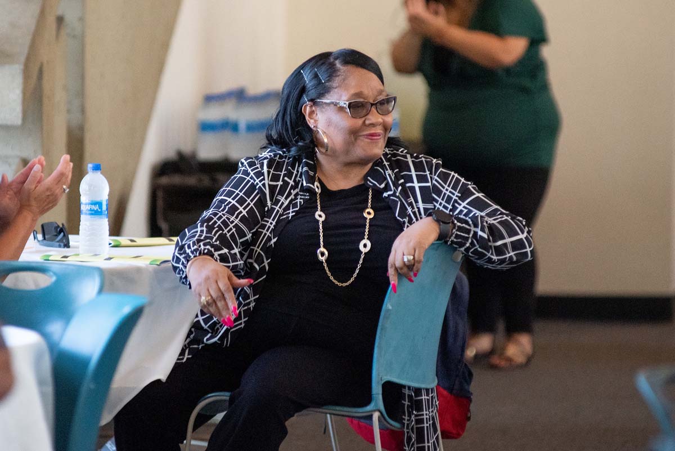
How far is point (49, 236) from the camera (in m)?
6.495
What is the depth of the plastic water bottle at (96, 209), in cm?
638.9
